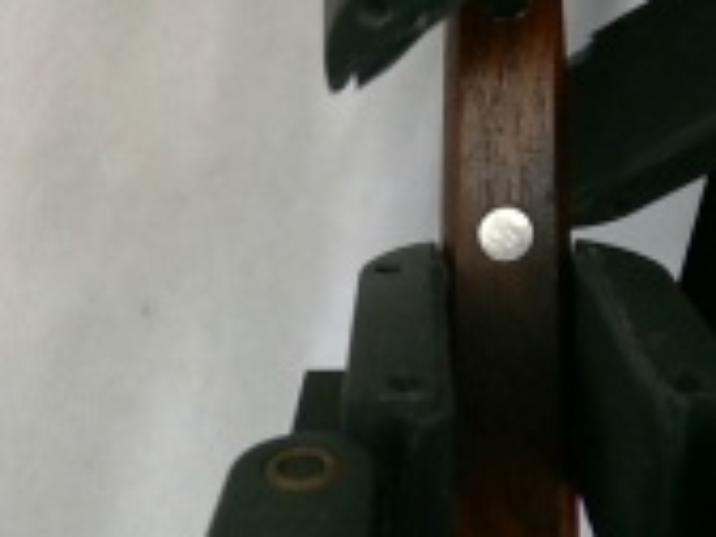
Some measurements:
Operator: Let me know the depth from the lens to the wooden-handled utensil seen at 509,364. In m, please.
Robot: 0.085 metres.
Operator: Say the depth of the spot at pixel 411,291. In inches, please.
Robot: 3.3 inches.
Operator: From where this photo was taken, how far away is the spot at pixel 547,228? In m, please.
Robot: 0.088 metres.
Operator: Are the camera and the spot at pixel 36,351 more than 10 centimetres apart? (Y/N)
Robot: Y.
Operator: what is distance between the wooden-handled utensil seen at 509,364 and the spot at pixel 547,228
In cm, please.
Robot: 1.4 centimetres.
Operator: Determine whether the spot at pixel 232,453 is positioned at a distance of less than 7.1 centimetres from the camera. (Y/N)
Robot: N.
